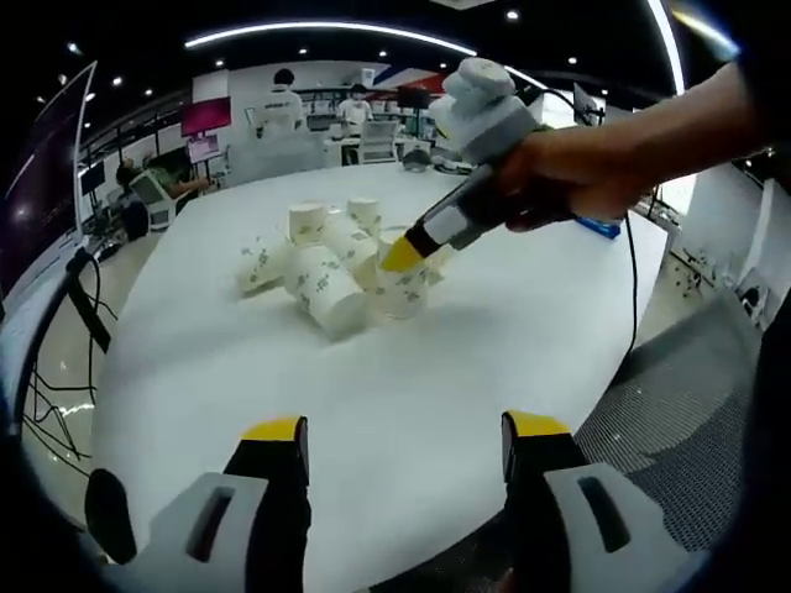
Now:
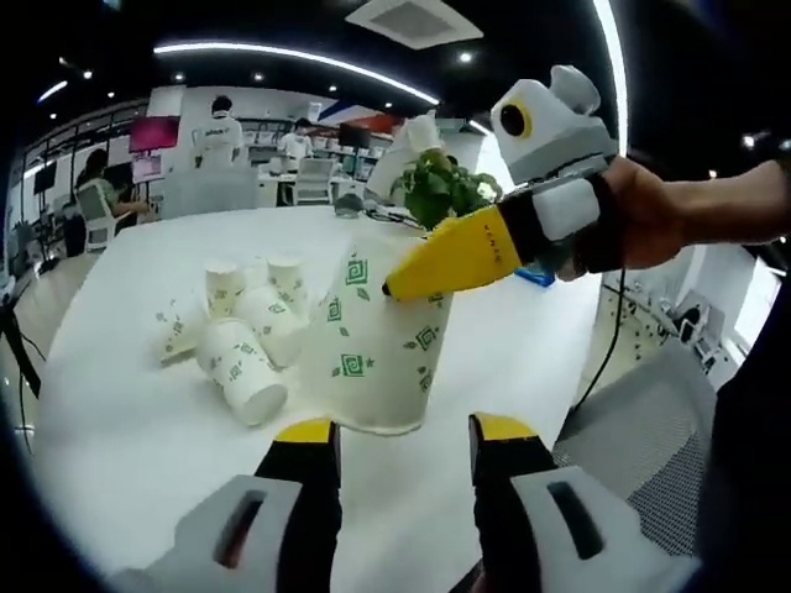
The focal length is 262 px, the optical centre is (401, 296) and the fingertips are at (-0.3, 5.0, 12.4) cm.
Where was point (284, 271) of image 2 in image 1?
[364, 207]
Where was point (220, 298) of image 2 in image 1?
[303, 233]
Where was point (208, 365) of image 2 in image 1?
[295, 283]
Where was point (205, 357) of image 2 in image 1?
[293, 276]
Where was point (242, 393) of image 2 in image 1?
[329, 301]
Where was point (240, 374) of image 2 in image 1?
[327, 285]
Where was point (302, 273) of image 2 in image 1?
[380, 211]
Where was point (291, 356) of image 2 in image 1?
[372, 275]
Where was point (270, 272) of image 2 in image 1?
[349, 209]
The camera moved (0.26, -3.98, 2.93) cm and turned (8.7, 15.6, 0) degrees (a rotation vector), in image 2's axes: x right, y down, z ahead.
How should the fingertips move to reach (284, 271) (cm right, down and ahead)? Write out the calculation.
Match in image 1: (364, 207)
Lens distortion: too large to triangulate
Depth by eye ≈ 31.3 cm
Right of the camera ≈ -15.0 cm
Down from the camera ≈ -3.3 cm
From the fingertips = (right, down, depth) − fingertips = (-15.0, -3.3, 31.3) − (-0.3, 5.0, 12.4) = (-14.7, -8.3, 18.9) cm
If I closed now, would that point be between the fingertips? no
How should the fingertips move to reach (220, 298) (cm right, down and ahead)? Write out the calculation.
Match in image 1: (303, 233)
Lens distortion: too large to triangulate
Depth by eye ≈ 26.7 cm
Right of the camera ≈ -22.3 cm
Down from the camera ≈ 0.2 cm
From the fingertips = (right, down, depth) − fingertips = (-22.3, 0.2, 26.7) − (-0.3, 5.0, 12.4) = (-22.0, -4.8, 14.3) cm
If I closed now, would that point be between the fingertips? no
